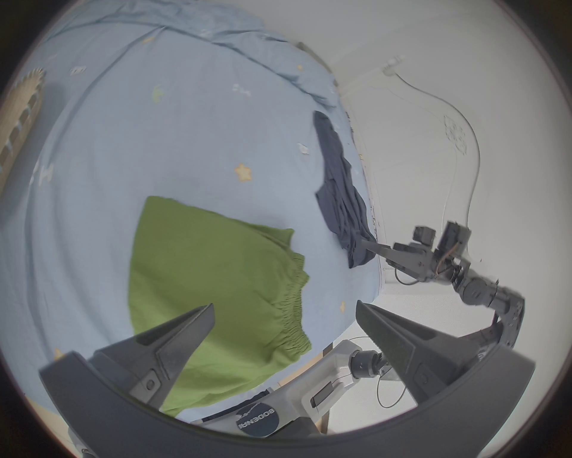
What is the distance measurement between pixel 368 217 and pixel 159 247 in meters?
0.780

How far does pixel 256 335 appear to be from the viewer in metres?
0.199

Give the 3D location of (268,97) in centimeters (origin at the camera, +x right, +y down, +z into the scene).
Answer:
(-5.0, -37.7, 35.9)

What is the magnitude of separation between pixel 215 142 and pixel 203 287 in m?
0.240

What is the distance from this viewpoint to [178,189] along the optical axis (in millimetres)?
191

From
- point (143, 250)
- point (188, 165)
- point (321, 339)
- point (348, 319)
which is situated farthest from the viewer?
point (348, 319)

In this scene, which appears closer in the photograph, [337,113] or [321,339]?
[321,339]

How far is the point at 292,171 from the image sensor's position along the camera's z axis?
0.368 meters

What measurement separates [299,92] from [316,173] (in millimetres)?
381

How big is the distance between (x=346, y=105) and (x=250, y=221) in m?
1.178

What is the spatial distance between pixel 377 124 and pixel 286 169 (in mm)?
830

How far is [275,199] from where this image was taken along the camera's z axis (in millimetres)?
315

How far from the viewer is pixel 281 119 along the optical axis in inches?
14.93

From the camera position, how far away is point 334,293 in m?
0.405

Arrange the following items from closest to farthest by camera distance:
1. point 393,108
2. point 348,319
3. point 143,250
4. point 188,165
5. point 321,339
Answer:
point 143,250 < point 188,165 < point 321,339 < point 348,319 < point 393,108

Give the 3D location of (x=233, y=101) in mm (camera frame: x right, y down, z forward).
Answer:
(-118, -286, 276)

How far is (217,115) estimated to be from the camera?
9.74 inches

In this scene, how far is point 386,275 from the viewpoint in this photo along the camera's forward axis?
71.5 cm

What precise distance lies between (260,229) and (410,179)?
809 mm

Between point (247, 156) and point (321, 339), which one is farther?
point (321, 339)

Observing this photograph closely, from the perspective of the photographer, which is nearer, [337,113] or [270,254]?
[270,254]

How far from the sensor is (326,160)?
491 millimetres

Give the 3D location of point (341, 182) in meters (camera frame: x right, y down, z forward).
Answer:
(0.196, -0.165, 0.509)
